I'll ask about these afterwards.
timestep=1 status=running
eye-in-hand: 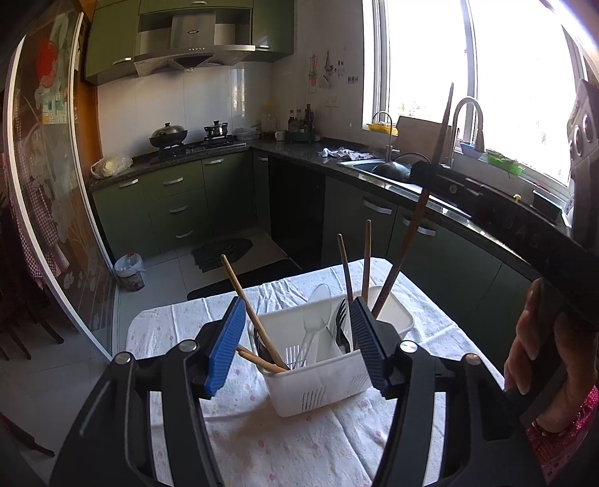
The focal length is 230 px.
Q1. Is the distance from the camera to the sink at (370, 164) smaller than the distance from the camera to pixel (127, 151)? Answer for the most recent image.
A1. Yes.

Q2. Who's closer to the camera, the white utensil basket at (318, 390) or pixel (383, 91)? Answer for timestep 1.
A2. white utensil basket at (318, 390)

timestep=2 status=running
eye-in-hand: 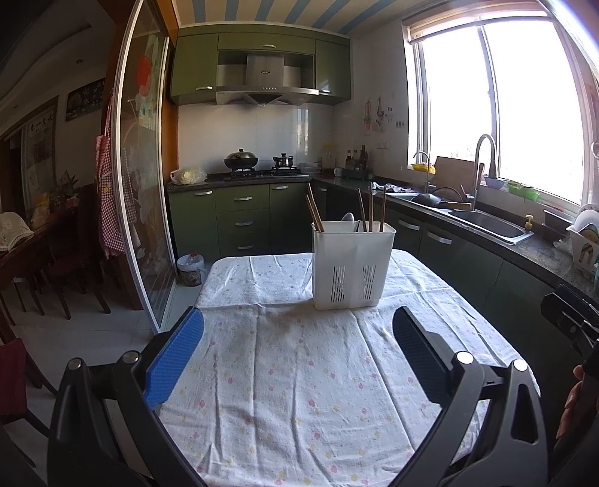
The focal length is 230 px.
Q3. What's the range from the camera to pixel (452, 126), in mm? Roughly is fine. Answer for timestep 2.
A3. 1194

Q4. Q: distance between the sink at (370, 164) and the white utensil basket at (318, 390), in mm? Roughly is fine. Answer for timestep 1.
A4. 1088

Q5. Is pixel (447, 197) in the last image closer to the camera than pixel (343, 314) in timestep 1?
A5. No.

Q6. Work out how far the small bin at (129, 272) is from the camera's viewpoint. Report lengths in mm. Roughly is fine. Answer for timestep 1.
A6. 1292

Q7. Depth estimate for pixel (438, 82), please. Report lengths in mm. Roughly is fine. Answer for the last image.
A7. 1155

